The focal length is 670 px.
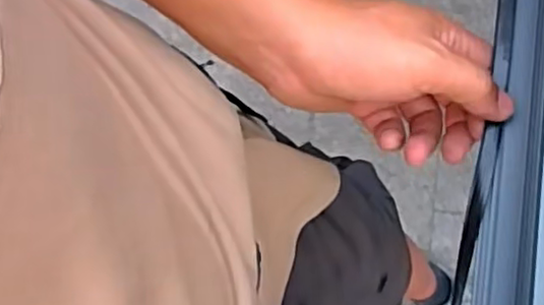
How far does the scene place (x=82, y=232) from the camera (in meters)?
0.26

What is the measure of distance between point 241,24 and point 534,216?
0.637ft

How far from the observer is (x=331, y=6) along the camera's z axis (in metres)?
0.35

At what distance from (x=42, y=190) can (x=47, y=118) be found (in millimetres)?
24

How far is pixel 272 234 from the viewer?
1.811ft

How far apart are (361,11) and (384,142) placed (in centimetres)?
8.6

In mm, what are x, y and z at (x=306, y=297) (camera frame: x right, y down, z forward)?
(35, 136, 650)

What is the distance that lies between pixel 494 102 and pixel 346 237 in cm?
32.5

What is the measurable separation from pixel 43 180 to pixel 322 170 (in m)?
0.35

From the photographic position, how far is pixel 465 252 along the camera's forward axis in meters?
0.37

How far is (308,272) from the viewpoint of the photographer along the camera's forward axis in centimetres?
64.0

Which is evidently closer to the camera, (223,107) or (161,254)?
(161,254)

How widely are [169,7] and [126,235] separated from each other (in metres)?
0.14

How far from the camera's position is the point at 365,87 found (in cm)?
35.2

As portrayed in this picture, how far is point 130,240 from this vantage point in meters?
0.29

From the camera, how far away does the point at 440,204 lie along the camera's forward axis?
144.5 centimetres

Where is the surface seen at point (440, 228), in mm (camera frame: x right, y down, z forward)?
(365, 165, 1424)

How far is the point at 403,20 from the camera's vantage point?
0.35 meters

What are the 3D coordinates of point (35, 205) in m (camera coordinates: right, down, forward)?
(-0.075, 0.017, 0.240)
